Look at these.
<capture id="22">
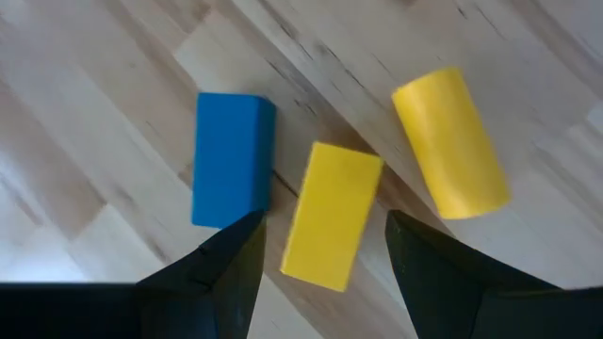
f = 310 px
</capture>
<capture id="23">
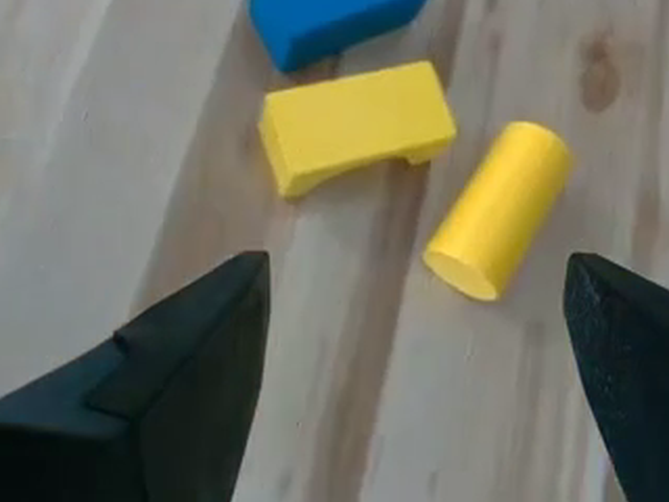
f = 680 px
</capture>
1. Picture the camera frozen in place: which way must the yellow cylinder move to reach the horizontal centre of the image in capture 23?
Left.
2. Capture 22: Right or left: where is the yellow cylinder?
Right.
